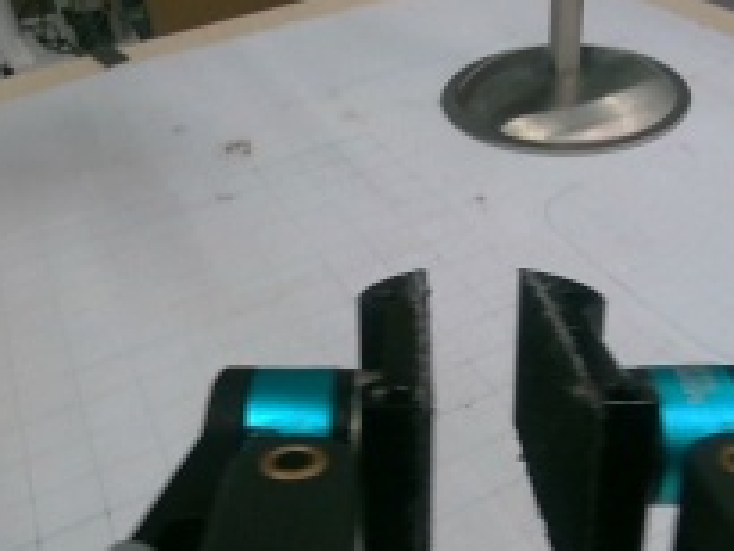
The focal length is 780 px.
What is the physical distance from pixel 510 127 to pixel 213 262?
0.187 metres

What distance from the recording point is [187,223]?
0.407 metres

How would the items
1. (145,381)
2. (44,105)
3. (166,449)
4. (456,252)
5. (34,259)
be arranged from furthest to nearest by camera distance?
1. (44,105)
2. (34,259)
3. (456,252)
4. (145,381)
5. (166,449)

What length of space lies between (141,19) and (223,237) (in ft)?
6.827

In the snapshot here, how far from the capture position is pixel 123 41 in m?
2.209

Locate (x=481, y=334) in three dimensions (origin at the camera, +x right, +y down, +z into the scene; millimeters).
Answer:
(47, 24, 314)

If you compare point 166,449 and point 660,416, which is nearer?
point 660,416

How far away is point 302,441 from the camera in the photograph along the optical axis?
0.070 metres

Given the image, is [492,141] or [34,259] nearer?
[34,259]

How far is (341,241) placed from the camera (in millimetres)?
379

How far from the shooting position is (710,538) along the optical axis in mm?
62

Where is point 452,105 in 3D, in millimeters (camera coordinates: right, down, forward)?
(53, -103, 476)

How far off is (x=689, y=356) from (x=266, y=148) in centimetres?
27.2

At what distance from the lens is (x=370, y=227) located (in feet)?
1.267

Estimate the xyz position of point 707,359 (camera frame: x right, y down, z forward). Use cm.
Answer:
(12.9, 3.2, 28.9)

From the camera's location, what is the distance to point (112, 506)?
268 millimetres

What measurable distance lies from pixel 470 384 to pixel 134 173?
26.0cm

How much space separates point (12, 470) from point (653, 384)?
0.269 m

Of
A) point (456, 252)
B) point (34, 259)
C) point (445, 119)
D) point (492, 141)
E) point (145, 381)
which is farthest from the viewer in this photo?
point (445, 119)

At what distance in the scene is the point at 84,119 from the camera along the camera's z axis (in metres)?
0.527

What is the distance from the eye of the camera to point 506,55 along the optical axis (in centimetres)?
51.6

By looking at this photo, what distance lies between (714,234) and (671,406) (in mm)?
304

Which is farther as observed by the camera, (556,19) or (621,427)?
(556,19)
